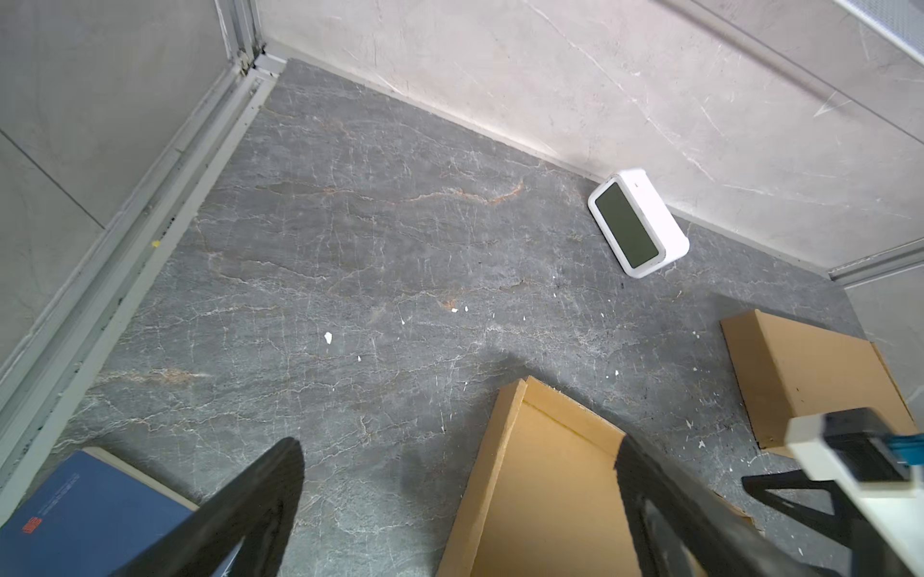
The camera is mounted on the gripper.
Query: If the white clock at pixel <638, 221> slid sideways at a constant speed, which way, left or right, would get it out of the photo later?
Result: left
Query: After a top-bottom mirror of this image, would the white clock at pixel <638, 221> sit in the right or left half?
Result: right
